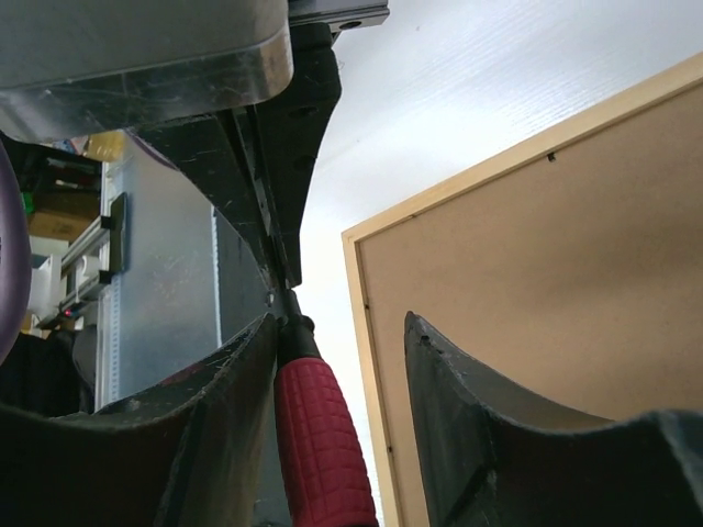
(1) When you look at this picture and think about how far things are from the camera, which would you say is nearer, the backing board at (549, 242) or the spot at (198, 391)?
Solution: the spot at (198, 391)
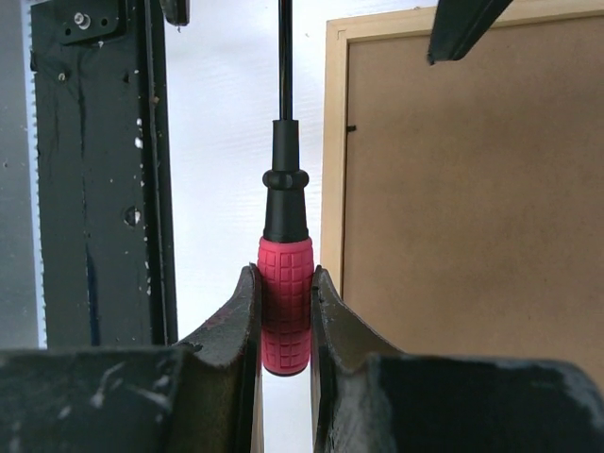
(2) When you look at this picture and think about how far things are from the camera, which would you say is nearer, the spot at (325, 249) or the red-handled screwdriver at (285, 311)?
Solution: the red-handled screwdriver at (285, 311)
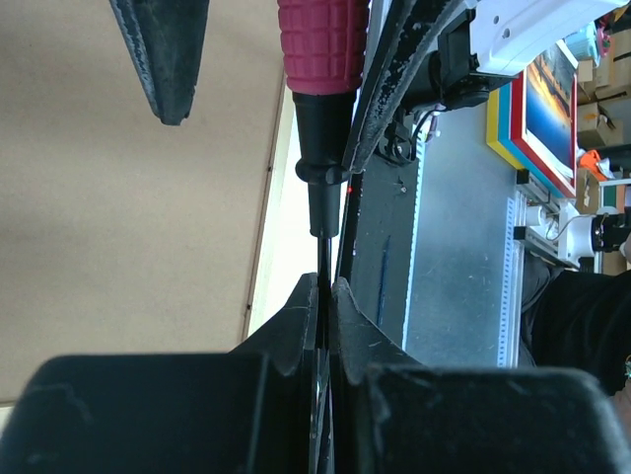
(3) When you look at this picture and think about how far things are from the camera, which would you say is nearer, the spot at (282, 282) or the red handle at (320, 44)?
Solution: the red handle at (320, 44)
